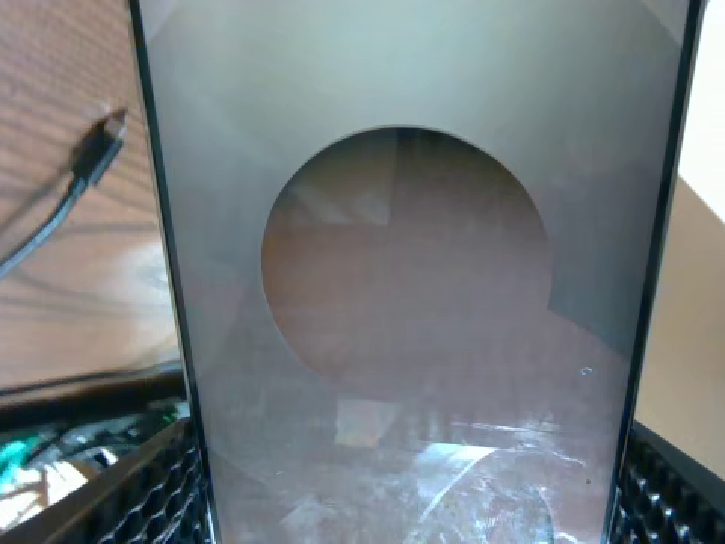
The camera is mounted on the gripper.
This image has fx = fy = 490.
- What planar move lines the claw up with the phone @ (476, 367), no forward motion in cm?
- Right by 1.0 centimeters; up by 2.2 centimeters
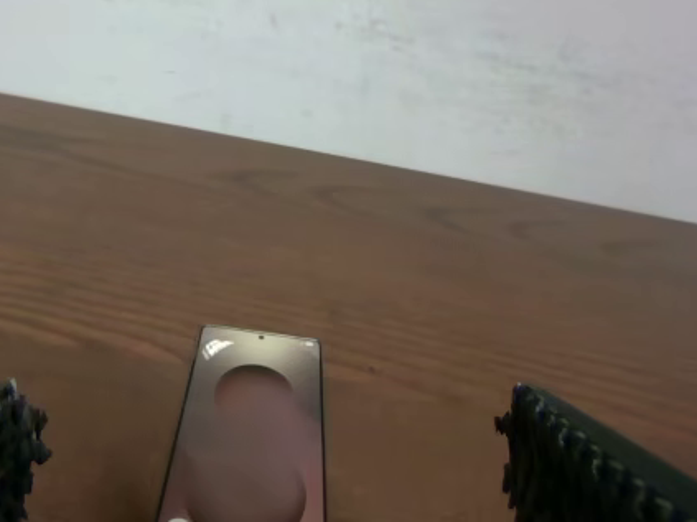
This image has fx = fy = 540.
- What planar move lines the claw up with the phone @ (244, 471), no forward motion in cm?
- Left by 1.9 centimeters; down by 15.6 centimeters
